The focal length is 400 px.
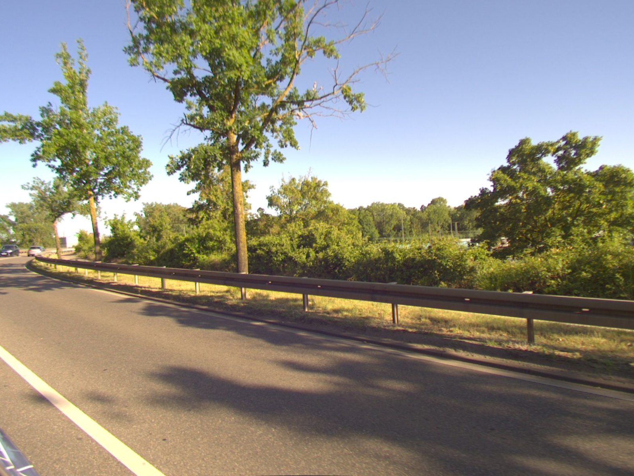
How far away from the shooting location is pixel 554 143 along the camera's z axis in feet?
44.9

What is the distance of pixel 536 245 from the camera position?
50.6 ft

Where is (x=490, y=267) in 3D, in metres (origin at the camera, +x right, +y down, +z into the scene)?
(4.07, 0.67, 9.41)

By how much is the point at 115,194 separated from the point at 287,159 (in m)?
13.9

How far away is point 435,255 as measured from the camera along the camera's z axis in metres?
10.0

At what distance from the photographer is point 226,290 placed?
10964 millimetres

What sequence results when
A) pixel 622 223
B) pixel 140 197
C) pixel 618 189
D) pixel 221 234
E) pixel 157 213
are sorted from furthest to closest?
1. pixel 157 213
2. pixel 140 197
3. pixel 221 234
4. pixel 622 223
5. pixel 618 189

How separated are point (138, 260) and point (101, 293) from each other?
458 inches

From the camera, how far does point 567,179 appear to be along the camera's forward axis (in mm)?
13243

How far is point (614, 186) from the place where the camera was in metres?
13.0

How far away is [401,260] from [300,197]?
7419 mm

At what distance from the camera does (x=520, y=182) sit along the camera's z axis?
13.3 meters

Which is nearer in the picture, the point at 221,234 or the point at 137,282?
the point at 137,282

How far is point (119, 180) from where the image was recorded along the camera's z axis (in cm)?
1800

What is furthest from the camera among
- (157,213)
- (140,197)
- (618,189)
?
(157,213)

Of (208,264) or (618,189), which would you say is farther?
(208,264)

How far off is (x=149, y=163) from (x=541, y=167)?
18293 mm

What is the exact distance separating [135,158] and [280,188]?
7.15 metres

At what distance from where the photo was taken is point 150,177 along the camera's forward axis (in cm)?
1971

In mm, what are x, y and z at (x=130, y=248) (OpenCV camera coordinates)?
(-12994, 721, 27175)

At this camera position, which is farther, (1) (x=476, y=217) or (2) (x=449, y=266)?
(1) (x=476, y=217)

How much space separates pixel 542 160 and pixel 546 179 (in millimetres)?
1035

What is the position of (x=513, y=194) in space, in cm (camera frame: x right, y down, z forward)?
(681, -147, 1390)
